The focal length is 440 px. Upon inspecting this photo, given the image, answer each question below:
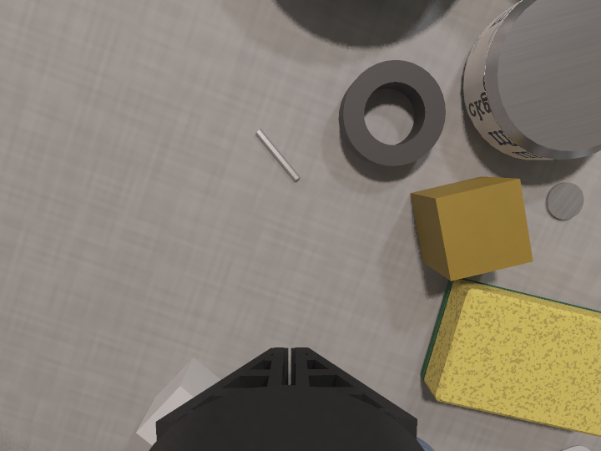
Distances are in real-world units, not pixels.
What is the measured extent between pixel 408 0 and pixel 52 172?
0.712 feet

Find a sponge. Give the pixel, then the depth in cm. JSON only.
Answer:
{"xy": [517, 357], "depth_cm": 23.8}

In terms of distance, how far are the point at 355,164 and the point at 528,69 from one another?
96mm

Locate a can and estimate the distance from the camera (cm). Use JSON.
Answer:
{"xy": [538, 80], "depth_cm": 21.3}

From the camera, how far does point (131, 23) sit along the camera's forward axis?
9.24 inches

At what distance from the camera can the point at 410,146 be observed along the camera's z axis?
0.757 feet

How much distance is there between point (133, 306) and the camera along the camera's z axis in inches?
10.06

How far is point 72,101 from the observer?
0.783 feet

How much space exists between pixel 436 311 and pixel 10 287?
0.812 ft

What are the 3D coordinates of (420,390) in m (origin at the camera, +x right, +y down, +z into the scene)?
(0.073, 0.101, 0.270)

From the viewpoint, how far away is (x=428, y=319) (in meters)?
0.26

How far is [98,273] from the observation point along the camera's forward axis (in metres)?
0.25

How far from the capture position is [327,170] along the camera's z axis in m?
0.25

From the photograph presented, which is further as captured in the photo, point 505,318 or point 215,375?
point 215,375

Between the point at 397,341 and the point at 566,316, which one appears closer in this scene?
the point at 566,316

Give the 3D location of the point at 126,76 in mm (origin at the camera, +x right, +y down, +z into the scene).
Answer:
(-94, -81, 238)

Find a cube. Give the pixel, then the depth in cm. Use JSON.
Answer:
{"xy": [472, 226], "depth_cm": 21.4}

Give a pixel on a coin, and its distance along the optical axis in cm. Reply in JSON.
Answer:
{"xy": [564, 200], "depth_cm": 25.6}

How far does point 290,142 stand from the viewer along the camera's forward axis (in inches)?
9.71

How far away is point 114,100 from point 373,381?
0.22m
